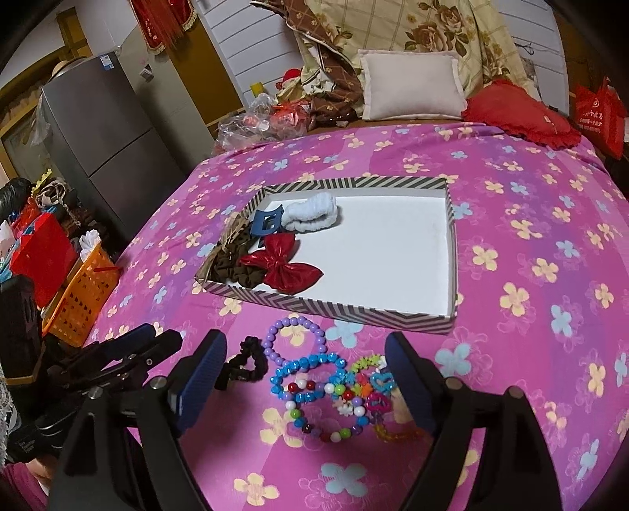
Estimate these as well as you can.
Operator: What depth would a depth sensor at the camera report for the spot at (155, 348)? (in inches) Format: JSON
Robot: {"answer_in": 5.9}
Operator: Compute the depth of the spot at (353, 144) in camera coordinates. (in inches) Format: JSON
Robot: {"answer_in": 21.2}
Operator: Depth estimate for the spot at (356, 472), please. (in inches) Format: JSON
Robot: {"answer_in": 5.6}
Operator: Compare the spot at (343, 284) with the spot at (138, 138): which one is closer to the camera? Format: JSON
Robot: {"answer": "spot at (343, 284)"}
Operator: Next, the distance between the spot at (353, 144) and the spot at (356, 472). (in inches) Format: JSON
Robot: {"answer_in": 24.8}
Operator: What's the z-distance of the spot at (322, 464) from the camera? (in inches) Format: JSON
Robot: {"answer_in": 6.1}
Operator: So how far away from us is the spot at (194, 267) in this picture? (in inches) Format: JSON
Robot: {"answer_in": 16.2}
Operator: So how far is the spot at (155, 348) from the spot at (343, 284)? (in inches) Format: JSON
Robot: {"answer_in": 8.1}
